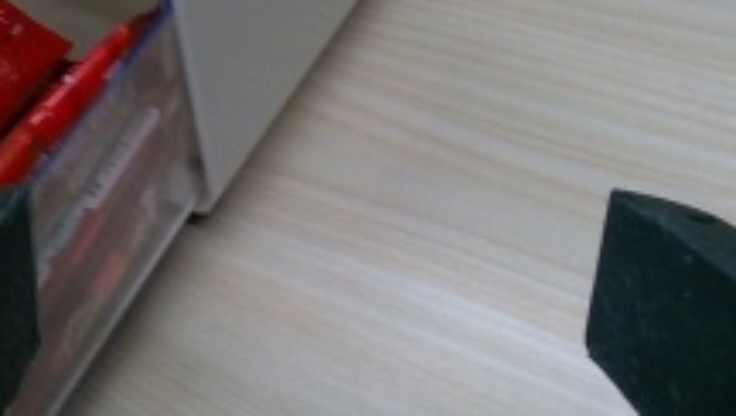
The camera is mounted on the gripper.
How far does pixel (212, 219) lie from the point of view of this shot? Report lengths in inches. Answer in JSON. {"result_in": 8.1}
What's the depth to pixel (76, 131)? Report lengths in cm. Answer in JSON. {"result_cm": 12.3}
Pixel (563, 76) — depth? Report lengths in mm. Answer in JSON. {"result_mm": 248}
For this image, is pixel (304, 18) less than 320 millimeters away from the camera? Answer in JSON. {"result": true}
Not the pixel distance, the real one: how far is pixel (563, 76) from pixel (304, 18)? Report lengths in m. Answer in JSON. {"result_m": 0.094}
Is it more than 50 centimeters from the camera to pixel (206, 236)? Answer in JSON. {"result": false}
